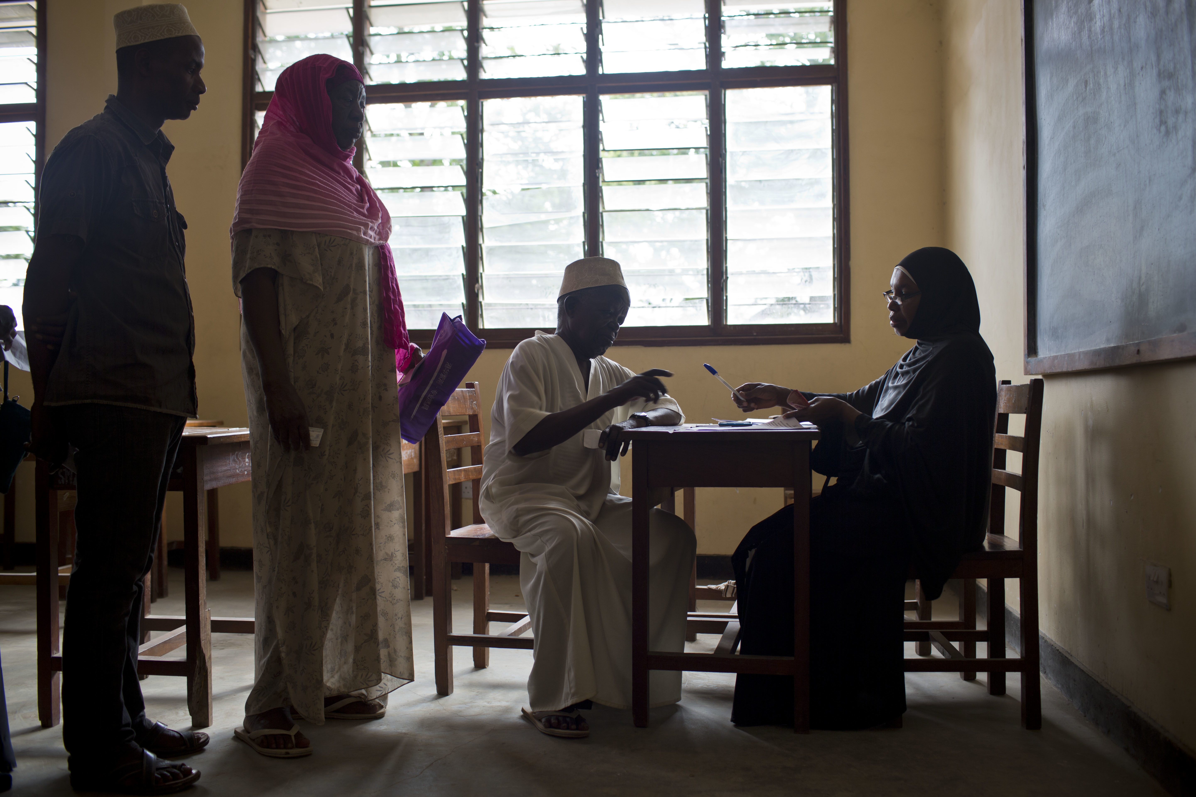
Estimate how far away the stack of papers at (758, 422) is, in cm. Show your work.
Endpoints: (712, 420), (810, 422)
Real size ≈ 30.7 cm
Size in the image = √((810 - 712)² + (422 - 420)²) = 98 px
Focal length ≈ 830 px
Distance = focal length · real size / size in the image = 830 · 30.7 / 98 = 260.0 cm
